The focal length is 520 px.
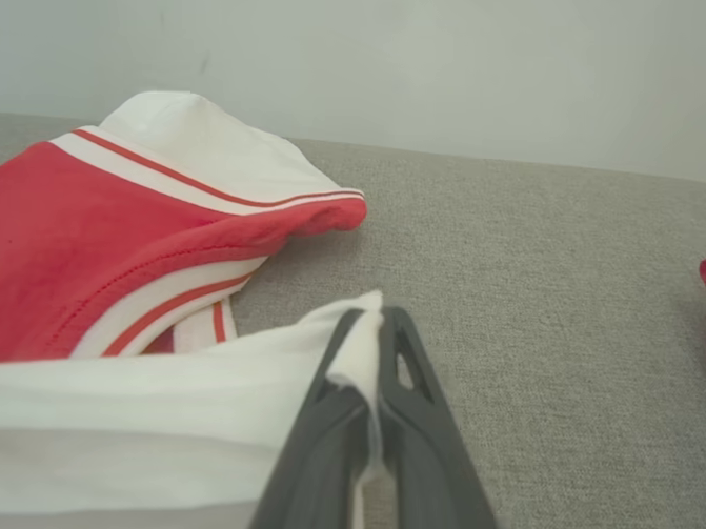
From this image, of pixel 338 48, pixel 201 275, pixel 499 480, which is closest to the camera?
pixel 499 480

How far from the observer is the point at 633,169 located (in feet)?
1.708

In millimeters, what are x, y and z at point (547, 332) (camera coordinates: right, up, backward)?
(79, -27, -202)

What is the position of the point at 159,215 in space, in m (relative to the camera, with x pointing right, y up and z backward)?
(-0.078, 0.020, -0.220)

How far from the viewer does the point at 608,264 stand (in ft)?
0.815

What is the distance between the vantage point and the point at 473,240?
0.837ft

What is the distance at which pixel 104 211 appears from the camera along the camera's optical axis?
0.710 ft

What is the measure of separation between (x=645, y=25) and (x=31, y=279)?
0.506 meters

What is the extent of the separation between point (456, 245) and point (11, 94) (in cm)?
49.8

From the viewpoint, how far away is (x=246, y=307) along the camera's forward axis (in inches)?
7.99

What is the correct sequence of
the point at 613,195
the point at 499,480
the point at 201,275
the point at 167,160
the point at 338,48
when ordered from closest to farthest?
the point at 499,480
the point at 201,275
the point at 167,160
the point at 613,195
the point at 338,48

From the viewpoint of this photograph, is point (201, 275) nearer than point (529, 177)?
Yes

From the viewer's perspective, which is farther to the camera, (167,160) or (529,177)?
(529,177)

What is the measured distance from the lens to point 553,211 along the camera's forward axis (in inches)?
11.54

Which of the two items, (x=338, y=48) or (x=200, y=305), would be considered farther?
(x=338, y=48)

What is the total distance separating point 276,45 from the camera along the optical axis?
1.622 feet

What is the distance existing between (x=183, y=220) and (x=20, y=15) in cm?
41.3

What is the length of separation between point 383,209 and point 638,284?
131 millimetres

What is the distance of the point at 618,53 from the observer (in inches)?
18.42

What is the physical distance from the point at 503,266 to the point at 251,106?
1.199 ft

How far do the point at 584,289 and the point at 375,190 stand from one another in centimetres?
12.7

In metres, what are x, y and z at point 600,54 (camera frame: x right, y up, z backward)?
(0.226, 0.192, -0.469)

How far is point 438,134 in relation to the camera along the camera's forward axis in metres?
0.521
